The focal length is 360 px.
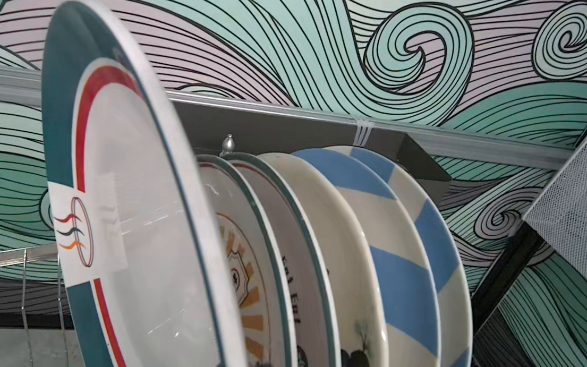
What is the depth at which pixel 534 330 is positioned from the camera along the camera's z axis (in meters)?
0.704

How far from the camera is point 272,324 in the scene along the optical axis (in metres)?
0.156

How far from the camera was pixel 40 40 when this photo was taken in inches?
14.83

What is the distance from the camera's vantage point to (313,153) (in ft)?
0.790

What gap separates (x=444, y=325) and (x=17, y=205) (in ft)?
1.824

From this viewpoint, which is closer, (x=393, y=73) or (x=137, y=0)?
(x=137, y=0)

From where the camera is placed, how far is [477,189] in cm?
64.8

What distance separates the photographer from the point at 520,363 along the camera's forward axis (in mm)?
721

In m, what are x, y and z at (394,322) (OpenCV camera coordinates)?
(0.048, 0.064, 0.186)

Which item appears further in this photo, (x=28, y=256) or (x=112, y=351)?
(x=28, y=256)

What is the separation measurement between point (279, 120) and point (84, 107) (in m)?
0.326

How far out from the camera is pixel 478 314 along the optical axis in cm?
79.2

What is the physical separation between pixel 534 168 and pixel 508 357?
342mm

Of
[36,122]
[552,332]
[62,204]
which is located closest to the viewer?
[62,204]

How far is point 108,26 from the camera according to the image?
0.083m

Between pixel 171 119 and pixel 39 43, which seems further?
pixel 39 43

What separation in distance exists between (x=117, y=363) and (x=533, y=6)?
1.929 feet

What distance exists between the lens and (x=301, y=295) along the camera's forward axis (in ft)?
0.529

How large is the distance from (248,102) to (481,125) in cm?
35.2

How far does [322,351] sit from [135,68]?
0.416 feet

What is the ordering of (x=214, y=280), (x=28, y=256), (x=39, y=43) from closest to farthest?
(x=214, y=280), (x=28, y=256), (x=39, y=43)

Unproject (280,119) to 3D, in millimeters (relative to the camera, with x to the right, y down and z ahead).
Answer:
(-19, -77, 462)

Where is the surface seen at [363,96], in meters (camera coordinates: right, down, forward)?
(0.092, -0.112, 0.510)
